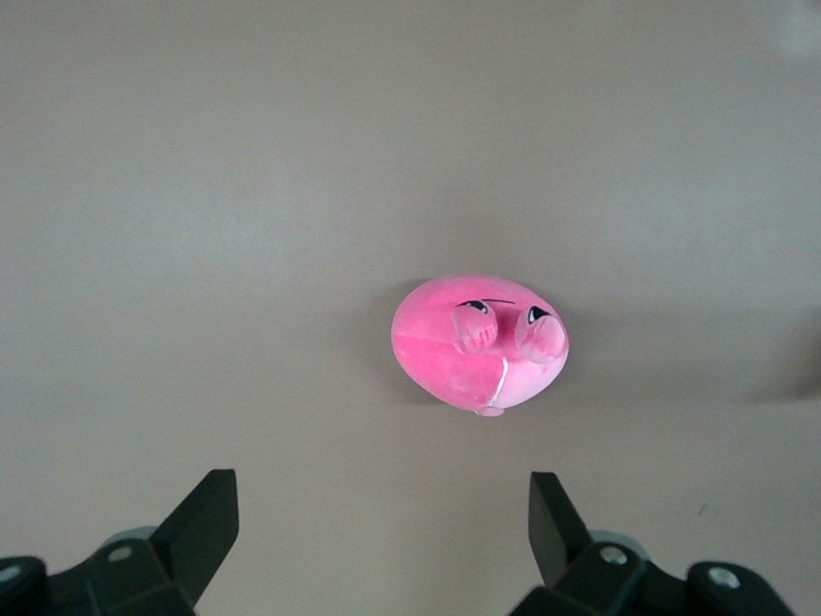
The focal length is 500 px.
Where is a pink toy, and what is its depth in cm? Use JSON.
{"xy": [480, 340], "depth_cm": 44.1}
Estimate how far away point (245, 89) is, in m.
0.590
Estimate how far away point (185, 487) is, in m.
0.635
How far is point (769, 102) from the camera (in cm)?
60.1
